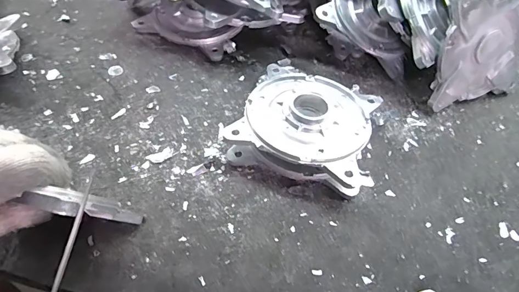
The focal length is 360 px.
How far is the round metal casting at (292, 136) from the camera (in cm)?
42.1
